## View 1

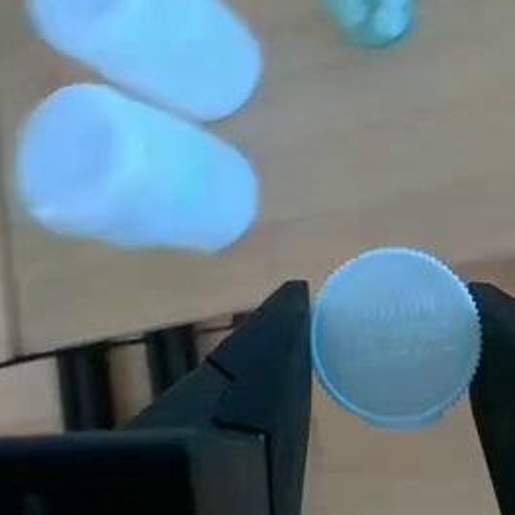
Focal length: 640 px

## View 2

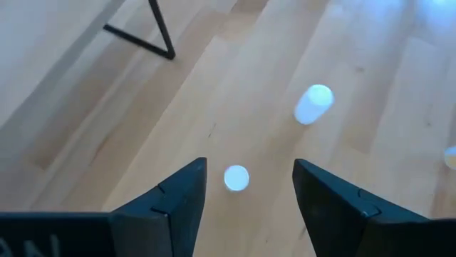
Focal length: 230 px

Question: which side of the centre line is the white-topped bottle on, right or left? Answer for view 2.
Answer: right

